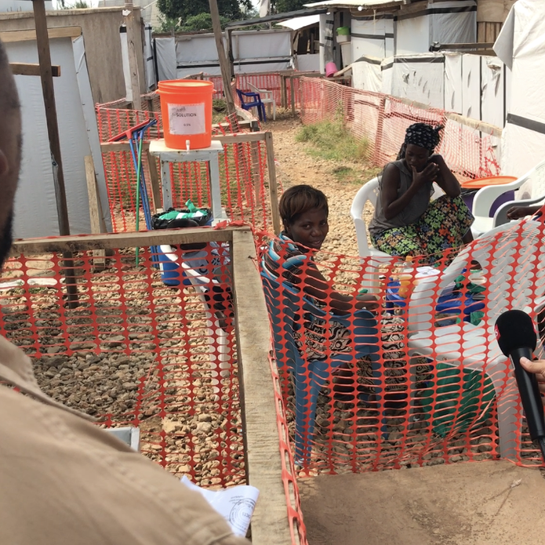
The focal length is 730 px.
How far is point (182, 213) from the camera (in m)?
5.586
